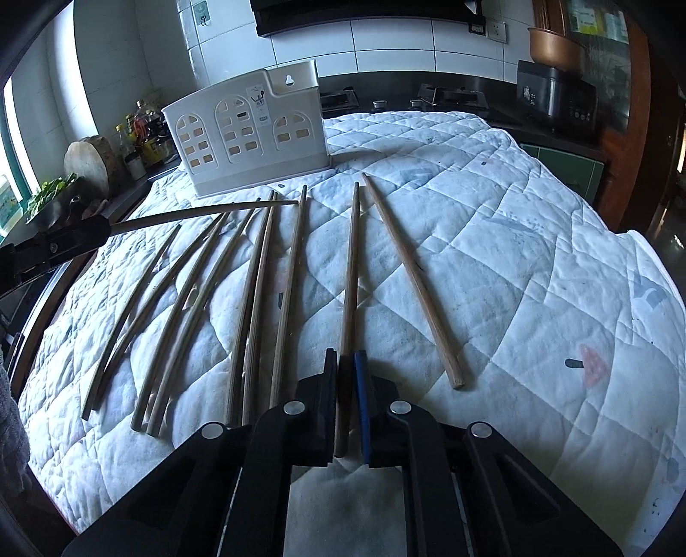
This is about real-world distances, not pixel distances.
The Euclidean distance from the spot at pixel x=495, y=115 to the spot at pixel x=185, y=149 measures 83.5 centimeters.
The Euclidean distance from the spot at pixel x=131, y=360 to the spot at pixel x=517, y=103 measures 118.0 centimeters.
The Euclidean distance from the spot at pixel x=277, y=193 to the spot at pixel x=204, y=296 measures 14.9 centimeters.
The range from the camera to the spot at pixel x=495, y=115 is 58.0 centimeters.
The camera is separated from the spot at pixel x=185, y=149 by 25.5 centimeters.
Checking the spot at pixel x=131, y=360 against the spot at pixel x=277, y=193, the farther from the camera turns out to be the spot at pixel x=277, y=193.
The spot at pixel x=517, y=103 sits 60.8 centimeters from the camera.
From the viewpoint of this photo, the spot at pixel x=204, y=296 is 17.4 centimeters away.
